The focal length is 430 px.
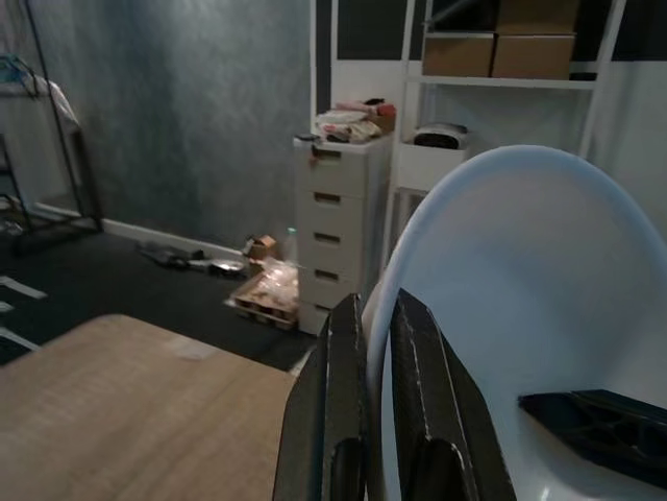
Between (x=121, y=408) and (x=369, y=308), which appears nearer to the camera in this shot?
(x=369, y=308)

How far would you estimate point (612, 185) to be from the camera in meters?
0.131

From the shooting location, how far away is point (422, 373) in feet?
0.244

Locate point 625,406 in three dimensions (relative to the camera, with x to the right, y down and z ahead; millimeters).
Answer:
(91, 49, 134)

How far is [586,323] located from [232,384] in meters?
0.326

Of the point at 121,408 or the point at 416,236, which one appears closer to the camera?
the point at 416,236

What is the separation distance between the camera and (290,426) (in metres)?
0.071

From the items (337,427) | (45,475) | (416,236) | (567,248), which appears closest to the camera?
(337,427)

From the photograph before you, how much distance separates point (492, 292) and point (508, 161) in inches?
1.82

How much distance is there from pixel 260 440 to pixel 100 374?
183 millimetres

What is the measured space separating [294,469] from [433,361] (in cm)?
3.0

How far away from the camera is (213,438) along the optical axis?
1.113 ft

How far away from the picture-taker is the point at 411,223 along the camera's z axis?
0.313 feet

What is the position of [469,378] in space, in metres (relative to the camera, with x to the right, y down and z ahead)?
(0.023, 0.022, 0.075)

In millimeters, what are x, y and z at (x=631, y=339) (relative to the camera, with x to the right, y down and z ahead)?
(101, 30, 146)

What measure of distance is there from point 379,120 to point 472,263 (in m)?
1.486

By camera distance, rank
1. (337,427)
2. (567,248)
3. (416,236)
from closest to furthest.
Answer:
(337,427), (416,236), (567,248)

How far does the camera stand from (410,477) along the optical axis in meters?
0.070

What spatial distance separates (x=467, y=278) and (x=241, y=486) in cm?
25.5

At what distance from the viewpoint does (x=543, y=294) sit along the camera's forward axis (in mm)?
146

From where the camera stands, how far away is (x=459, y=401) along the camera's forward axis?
0.071 m

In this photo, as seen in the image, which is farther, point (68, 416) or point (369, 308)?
point (68, 416)

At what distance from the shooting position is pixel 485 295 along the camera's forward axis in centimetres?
13.8
